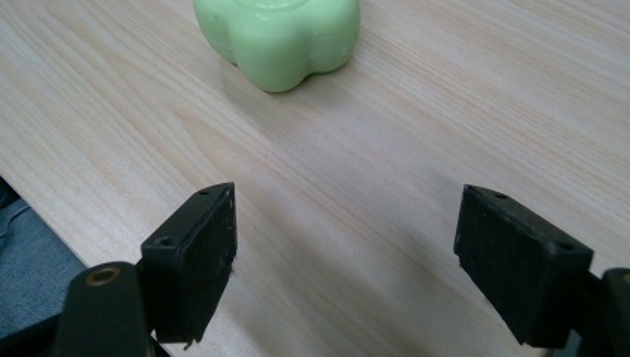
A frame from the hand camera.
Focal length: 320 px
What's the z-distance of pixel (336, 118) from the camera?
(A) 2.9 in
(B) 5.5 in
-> B
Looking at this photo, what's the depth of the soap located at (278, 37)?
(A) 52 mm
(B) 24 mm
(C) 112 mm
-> C
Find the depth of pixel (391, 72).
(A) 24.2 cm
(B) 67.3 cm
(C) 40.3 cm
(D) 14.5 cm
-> D
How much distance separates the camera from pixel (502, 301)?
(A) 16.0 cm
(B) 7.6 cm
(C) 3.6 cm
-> B
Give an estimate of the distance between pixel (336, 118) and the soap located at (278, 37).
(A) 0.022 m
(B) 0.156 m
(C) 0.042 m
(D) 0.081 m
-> C
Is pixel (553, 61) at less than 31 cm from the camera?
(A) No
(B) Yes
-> B
